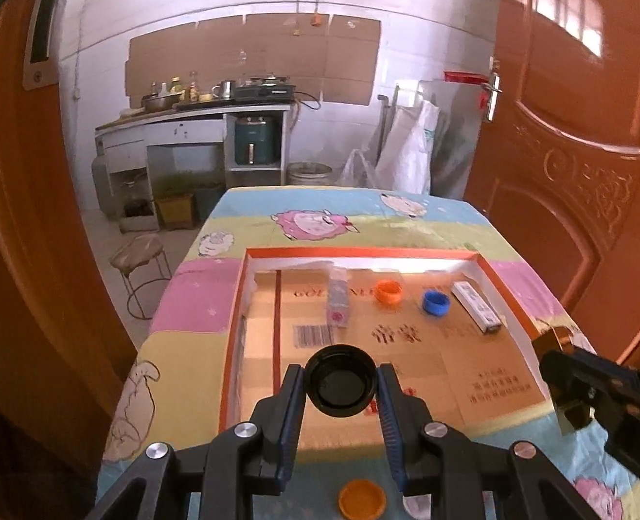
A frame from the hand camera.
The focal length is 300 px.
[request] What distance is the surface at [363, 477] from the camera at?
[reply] 16.2 cm
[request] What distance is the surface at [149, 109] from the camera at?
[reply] 139.5 cm
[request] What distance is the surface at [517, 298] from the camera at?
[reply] 33.9 cm
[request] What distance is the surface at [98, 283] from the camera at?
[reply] 19.6 cm
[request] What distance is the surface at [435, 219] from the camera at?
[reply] 52.3 cm
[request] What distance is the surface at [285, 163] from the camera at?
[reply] 166.4 cm
